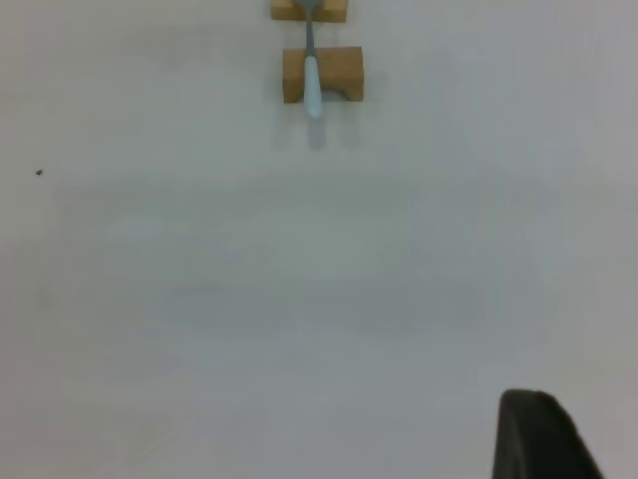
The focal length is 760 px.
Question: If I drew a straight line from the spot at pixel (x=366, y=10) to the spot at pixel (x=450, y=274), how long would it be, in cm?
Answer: approx. 24.9 centimeters

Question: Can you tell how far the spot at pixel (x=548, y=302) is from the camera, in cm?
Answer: approx. 53.0 centimeters

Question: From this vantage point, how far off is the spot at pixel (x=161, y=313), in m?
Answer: approx. 0.517 meters

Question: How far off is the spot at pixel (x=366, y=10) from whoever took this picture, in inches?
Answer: approx. 25.5 inches

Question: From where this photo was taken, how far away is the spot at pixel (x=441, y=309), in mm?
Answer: approx. 525 millimeters

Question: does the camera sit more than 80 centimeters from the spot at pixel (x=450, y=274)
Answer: nope

